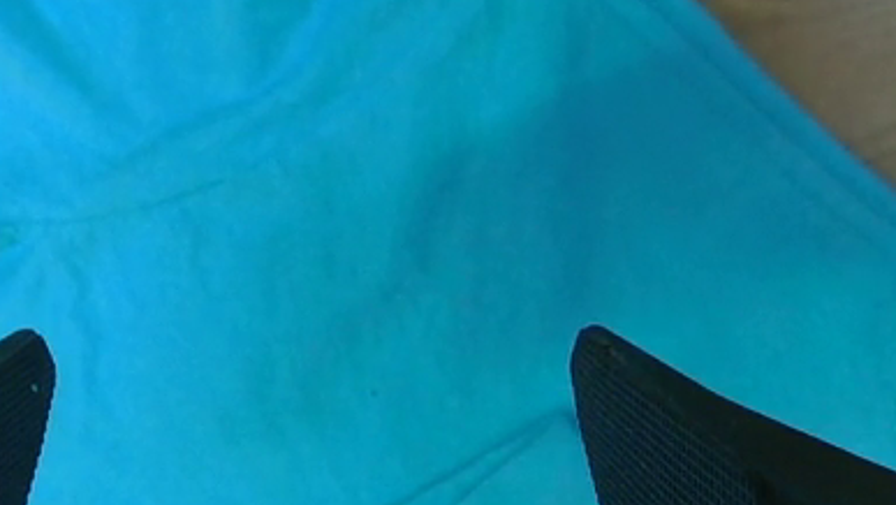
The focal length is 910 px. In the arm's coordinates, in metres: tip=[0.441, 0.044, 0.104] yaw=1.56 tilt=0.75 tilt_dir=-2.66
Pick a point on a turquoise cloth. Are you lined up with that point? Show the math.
Turquoise cloth: pixel (281, 98)
Going straight down, the gripper lands at: (458, 236)
Error right in the picture ≈ -0.047 m
Error up in the picture ≈ 0.033 m
Picture right, in the arm's axes = (cos(yaw), sin(yaw)) = (cos(1.56), sin(1.56)) = (0.011, 1.000)
Picture up, in the arm's axes = (-sin(yaw), cos(yaw)) = (-1.000, 0.011)
Move = error right * picture right + error up * picture up = -0.047 * (0.011, 1.000) + 0.033 * (-1.000, 0.011) = (-0.034, -0.047) m
Goal = tip + move = (0.441, 0.044) + (-0.034, -0.047) = (0.407, -0.003) m
Distance to move = sqrt((-0.034)^2 + (-0.047)^2) = 0.058 m
Lined up (within 0.02 m)? 0.058 >= 0.02, so no
